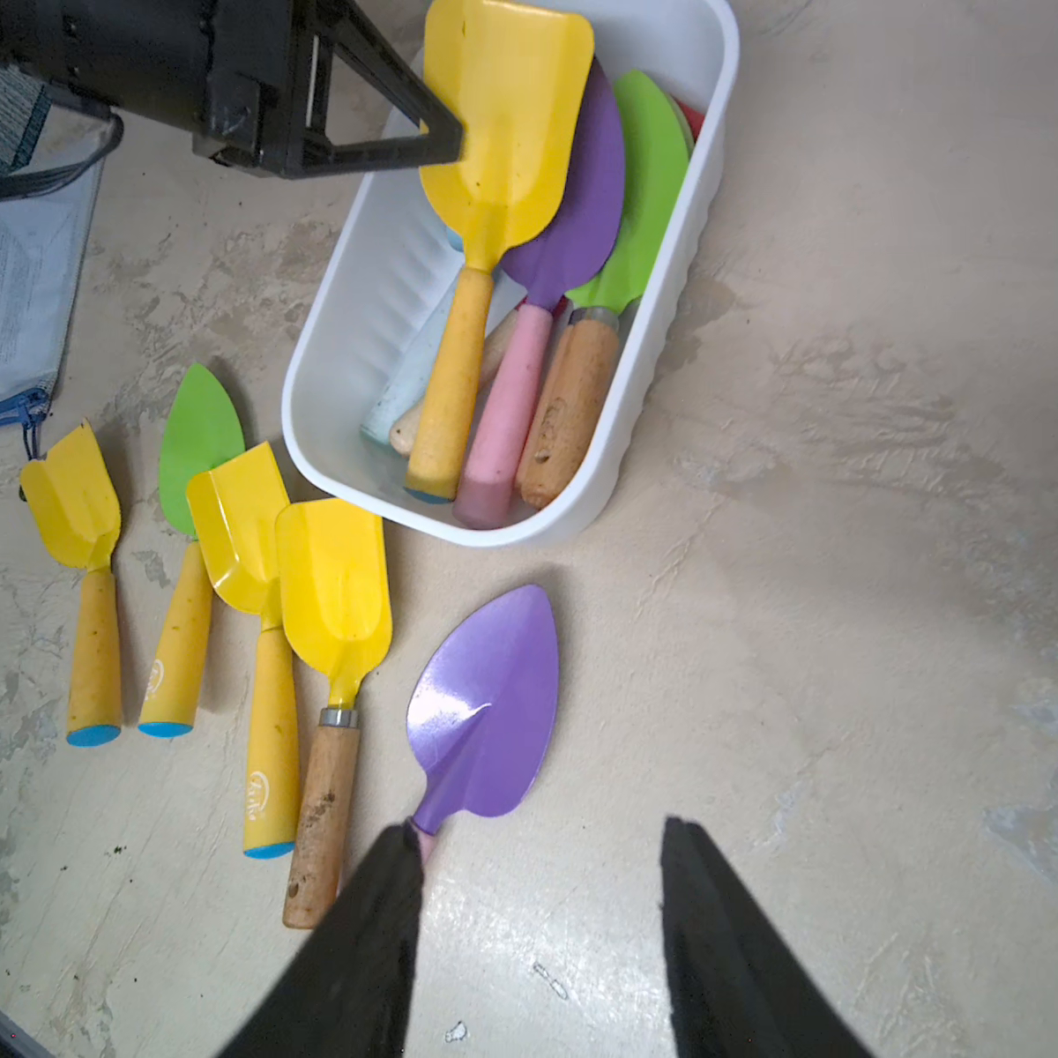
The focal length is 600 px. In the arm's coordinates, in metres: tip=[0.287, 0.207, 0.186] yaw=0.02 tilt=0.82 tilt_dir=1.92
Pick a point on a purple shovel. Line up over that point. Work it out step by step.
Purple shovel: at (485, 699)
Spot straight below the gripper: (675, 778)
Error right in the image ≈ -0.087 m
Error up in the image ≈ 0.030 m
Image right, in the arm's axes = (cos(yaw), sin(yaw)) = (cos(0.02), sin(0.02)) = (1.000, 0.020)
Image up, in the arm's axes = (-sin(yaw), cos(yaw)) = (-0.020, 1.000)
Move = error right · image right + error up · image up = -0.087 · (1.000, 0.020) + 0.030 · (-0.020, 1.000) = (-0.088, 0.028) m
Goal = tip + move = (0.287, 0.207) + (-0.088, 0.028) = (0.199, 0.235) m
Distance to move = √((-0.088)² + 0.028²) = 0.092 m
Already lined up (within 0.02 m)? 0.092 ≥ 0.02, so no
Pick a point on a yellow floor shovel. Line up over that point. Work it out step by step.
Yellow floor shovel: at (67, 487)
Spot straight below the gripper: (675, 778)
Error right in the image ≈ -0.393 m
Error up in the image ≈ 0.160 m
Image right, in the arm's axes = (cos(yaw), sin(yaw)) = (cos(0.02), sin(0.02)) = (1.000, 0.020)
Image up, in the arm's axes = (-sin(yaw), cos(yaw)) = (-0.020, 1.000)
Move = error right · image right + error up · image up = -0.393 · (1.000, 0.020) + 0.160 · (-0.020, 1.000) = (-0.396, 0.152) m
Goal = tip + move = (0.287, 0.207) + (-0.396, 0.152) = (-0.109, 0.359) m
Distance to move = √((-0.396)² + 0.152²) = 0.424 m
Already lined up (within 0.02 m)? 0.424 ≥ 0.02, so no
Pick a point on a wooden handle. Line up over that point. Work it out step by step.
Wooden handle: at (326, 809)
Spot straight below the gripper: (675, 778)
Error right in the image ≈ -0.160 m
Error up in the image ≈ -0.017 m
Image right, in the arm's axes = (cos(yaw), sin(yaw)) = (cos(0.02), sin(0.02)) = (1.000, 0.020)
Image up, in the arm's axes = (-sin(yaw), cos(yaw)) = (-0.020, 1.000)
Move = error right · image right + error up · image up = -0.160 · (1.000, 0.020) + (-0.017) · (-0.020, 1.000) = (-0.160, -0.020) m
Goal = tip + move = (0.287, 0.207) + (-0.160, -0.020) = (0.127, 0.187) m
Distance to move = √((-0.160)² + (-0.020)²) = 0.161 m
Already lined up (within 0.02 m)? 0.161 ≥ 0.02, so no
